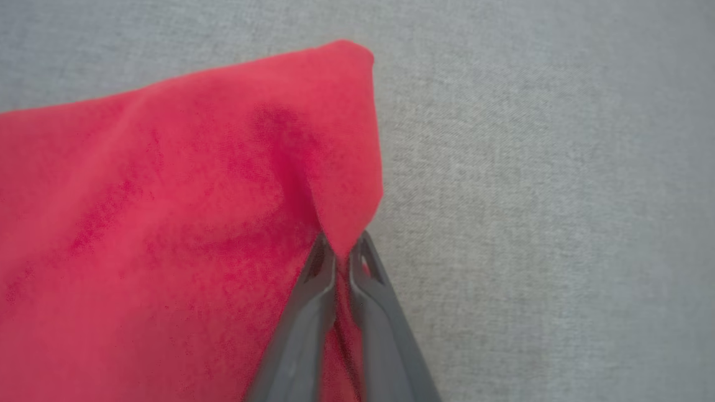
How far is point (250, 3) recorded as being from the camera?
14.6cm

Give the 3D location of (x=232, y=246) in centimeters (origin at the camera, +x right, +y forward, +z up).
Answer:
(-4.7, 11.3, -1.7)

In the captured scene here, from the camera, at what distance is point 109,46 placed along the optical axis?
128mm

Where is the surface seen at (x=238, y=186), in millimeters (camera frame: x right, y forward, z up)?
(-44, 114, 5)

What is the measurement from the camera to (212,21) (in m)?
0.139

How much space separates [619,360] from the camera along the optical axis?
0.123 m

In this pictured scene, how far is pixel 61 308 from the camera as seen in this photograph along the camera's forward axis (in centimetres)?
9.9

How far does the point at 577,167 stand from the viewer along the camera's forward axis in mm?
145

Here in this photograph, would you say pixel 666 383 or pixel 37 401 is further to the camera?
pixel 666 383

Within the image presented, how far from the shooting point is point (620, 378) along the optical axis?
12.1 centimetres

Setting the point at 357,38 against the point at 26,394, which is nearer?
the point at 26,394

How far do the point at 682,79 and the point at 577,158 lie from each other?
0.110m

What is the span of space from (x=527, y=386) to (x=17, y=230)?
20.2cm

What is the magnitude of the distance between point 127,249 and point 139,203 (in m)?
0.018

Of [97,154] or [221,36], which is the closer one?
[97,154]

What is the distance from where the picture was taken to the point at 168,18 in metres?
0.137

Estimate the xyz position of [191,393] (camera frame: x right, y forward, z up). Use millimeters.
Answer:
(-55, 92, -63)

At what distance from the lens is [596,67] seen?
0.553ft

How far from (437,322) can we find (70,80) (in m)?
0.176

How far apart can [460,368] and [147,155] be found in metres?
0.144

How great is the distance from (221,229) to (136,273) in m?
0.033
